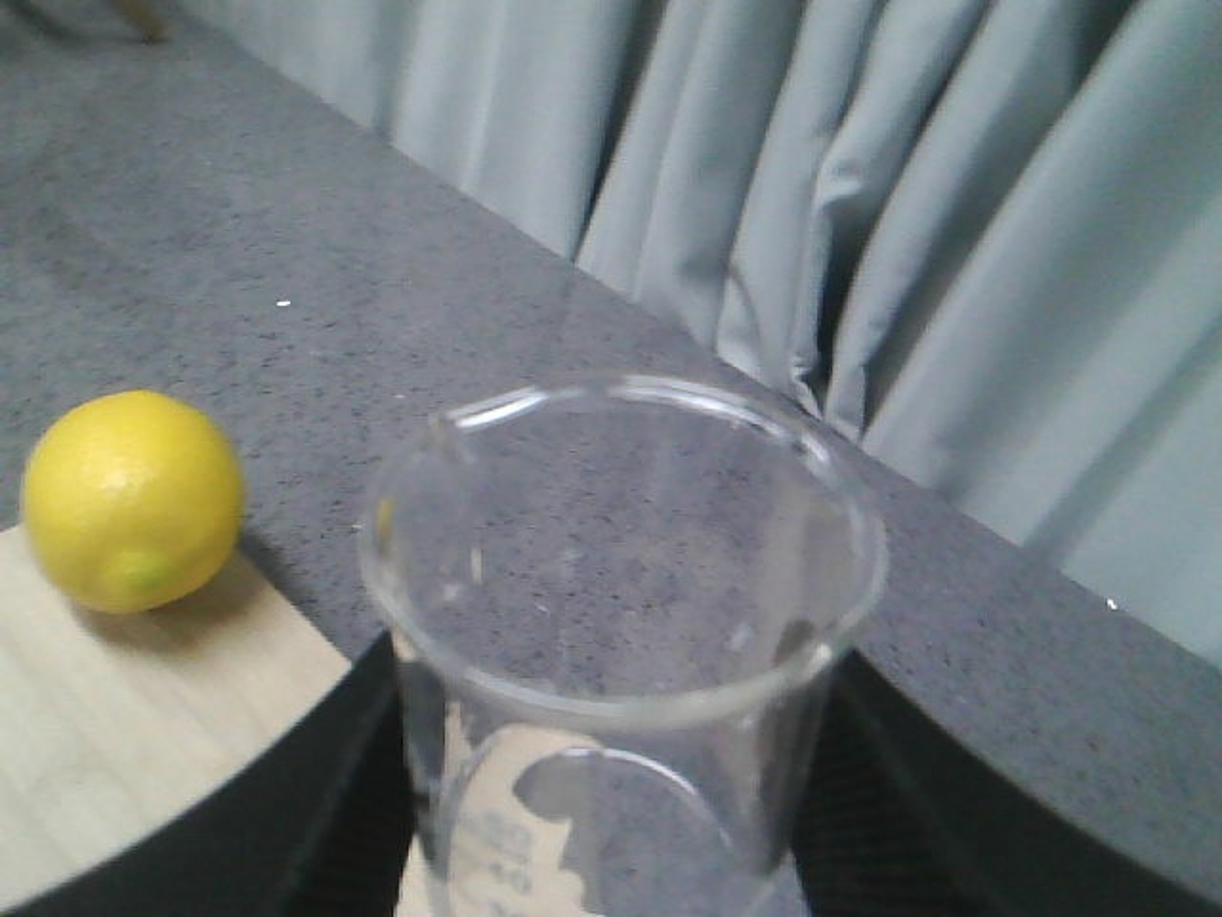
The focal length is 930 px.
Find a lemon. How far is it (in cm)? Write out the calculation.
Pixel: (132, 497)
Edge pixels: (99, 397), (167, 602)
Size in pixels = √((167 − 99)² + (602 − 397)²) = 216 px
True size ≈ 7.1 cm
Depth = focal length × true size ÷ size in pixels = 930 × 7.1 ÷ 216 = 30.6 cm
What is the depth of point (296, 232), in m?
0.572
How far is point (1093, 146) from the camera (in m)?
0.416
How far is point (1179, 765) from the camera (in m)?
0.418
